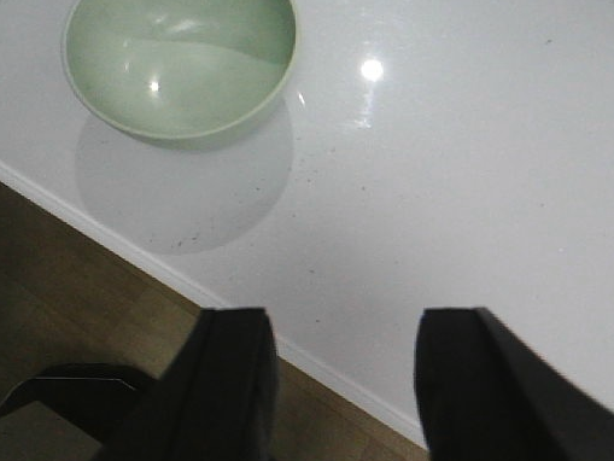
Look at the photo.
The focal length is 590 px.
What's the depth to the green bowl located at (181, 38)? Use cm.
38.8 cm
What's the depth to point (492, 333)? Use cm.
9.7 cm
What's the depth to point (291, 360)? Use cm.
33.8 cm
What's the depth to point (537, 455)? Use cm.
7.6 cm
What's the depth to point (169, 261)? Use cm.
35.7 cm
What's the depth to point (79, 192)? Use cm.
37.1 cm
